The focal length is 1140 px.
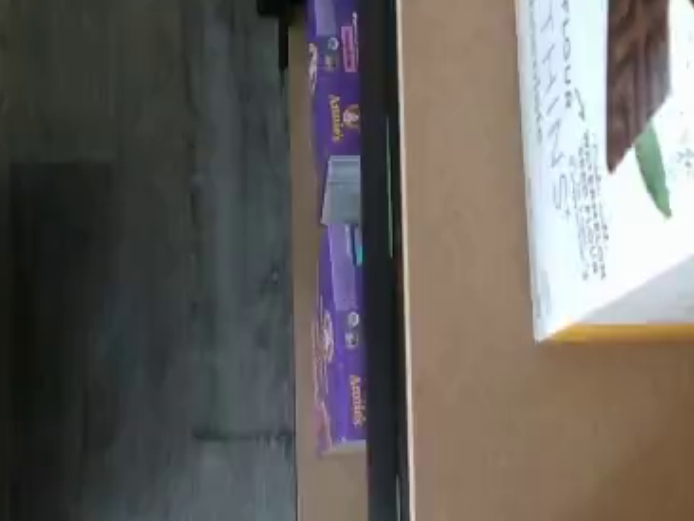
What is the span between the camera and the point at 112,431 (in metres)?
0.949

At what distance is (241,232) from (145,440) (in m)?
0.194

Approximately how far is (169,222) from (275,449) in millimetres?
215

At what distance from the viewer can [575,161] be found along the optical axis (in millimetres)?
218

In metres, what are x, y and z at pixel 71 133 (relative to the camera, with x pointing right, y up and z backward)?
(-0.234, 0.108, -1.001)

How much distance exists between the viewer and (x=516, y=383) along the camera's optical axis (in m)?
0.256

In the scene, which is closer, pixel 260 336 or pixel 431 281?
pixel 431 281

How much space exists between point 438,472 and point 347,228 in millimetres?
480

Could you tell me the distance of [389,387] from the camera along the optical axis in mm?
293

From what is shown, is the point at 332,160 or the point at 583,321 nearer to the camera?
the point at 583,321

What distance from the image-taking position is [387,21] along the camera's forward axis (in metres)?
0.291

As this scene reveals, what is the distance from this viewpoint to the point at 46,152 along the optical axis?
0.996 meters

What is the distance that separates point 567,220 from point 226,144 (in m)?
0.806

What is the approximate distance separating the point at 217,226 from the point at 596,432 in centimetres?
76.2

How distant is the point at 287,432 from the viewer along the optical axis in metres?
0.960

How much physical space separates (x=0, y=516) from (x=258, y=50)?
1.476ft

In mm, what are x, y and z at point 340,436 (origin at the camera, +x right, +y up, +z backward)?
(-4, -110, -708)

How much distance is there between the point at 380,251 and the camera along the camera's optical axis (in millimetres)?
304

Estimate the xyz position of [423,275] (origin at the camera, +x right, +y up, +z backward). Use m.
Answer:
(0.018, -0.003, -0.260)

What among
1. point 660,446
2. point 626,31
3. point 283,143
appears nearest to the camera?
point 626,31

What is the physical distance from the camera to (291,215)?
39.42 inches

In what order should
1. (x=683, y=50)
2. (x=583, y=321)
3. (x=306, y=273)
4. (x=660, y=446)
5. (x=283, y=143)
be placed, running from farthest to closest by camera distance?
(x=283, y=143) > (x=306, y=273) > (x=660, y=446) > (x=583, y=321) > (x=683, y=50)

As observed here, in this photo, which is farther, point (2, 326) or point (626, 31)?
point (2, 326)
